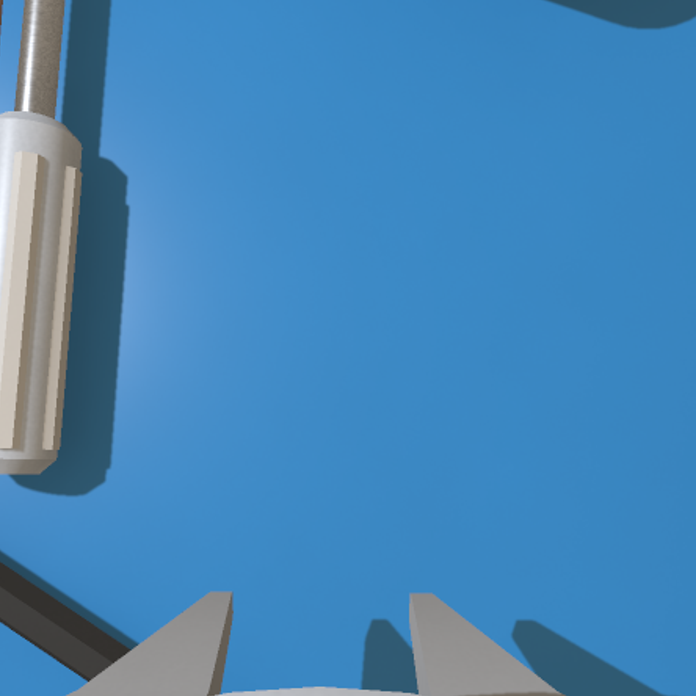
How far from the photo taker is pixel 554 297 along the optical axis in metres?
0.166

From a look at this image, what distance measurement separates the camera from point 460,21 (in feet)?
0.573

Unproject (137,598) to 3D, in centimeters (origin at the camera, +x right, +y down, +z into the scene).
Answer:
(-4.5, 5.3, 15.4)

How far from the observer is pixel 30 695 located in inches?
5.94

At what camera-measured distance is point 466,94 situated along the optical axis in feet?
0.565

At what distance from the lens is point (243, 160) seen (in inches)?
6.64

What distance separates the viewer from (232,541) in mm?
156

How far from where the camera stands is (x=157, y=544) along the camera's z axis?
15.6cm

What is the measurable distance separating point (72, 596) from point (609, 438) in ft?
0.396

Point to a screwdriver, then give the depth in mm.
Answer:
(21, 253), 143 mm

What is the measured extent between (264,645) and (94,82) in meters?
0.131

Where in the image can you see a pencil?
(11,598)

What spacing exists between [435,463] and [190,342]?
0.197 ft

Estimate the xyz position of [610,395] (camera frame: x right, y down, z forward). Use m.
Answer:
(0.059, 0.011, 0.163)

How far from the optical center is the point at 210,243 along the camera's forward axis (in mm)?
166
